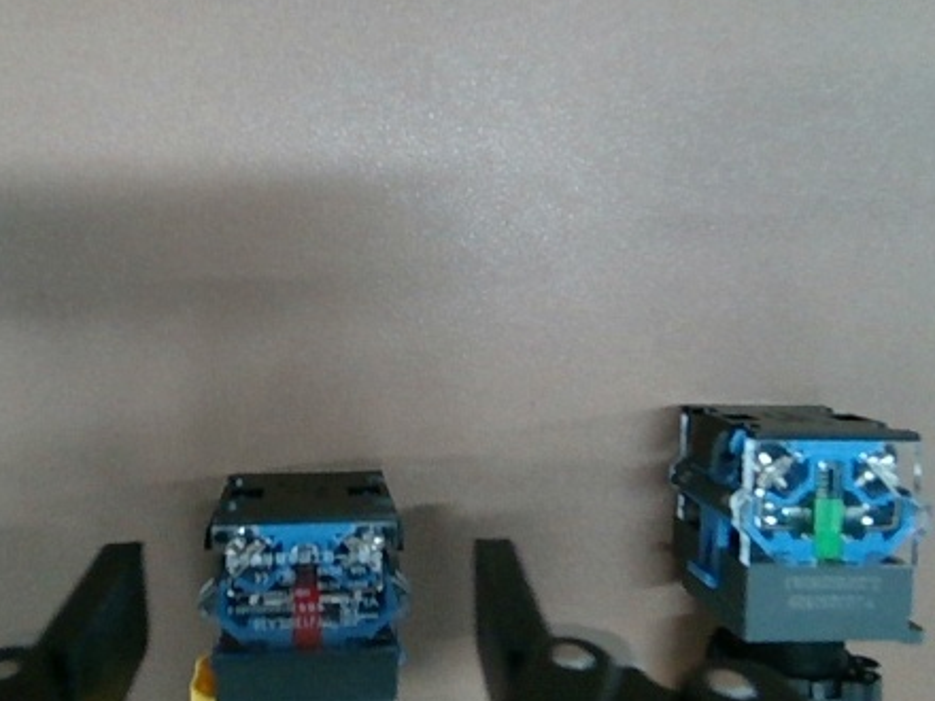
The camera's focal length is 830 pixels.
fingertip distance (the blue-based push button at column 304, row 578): 2cm
